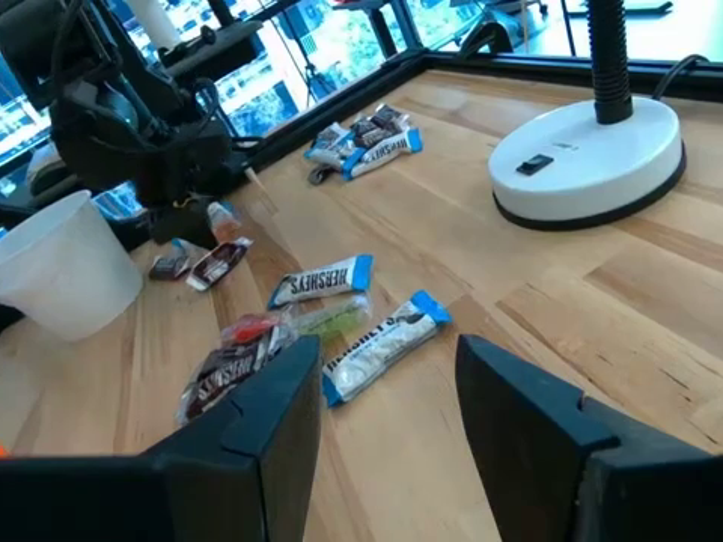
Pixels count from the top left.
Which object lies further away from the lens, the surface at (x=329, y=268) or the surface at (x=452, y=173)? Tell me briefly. The surface at (x=452, y=173) is the more distant one.
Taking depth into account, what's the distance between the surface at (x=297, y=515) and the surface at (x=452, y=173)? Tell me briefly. Straight line: 0.408 meters.
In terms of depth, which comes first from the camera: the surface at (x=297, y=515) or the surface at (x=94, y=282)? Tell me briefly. The surface at (x=297, y=515), it seems.
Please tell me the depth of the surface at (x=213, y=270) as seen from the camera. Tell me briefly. 0.495 meters or so.
